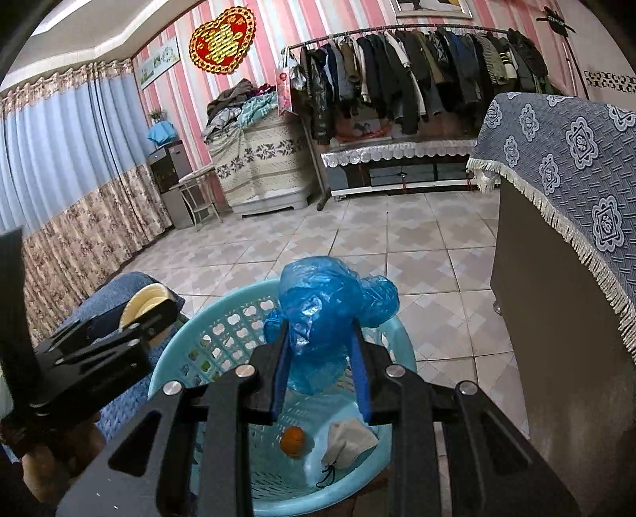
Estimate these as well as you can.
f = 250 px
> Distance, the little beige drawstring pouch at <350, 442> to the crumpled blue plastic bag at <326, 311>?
around 11.2 inches
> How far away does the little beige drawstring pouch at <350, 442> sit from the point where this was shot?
around 10.7 inches
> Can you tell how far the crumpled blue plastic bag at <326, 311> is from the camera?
around 4.3 inches
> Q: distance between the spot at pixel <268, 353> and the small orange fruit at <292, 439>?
around 12.5 inches
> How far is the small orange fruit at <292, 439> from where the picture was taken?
around 11.8 inches
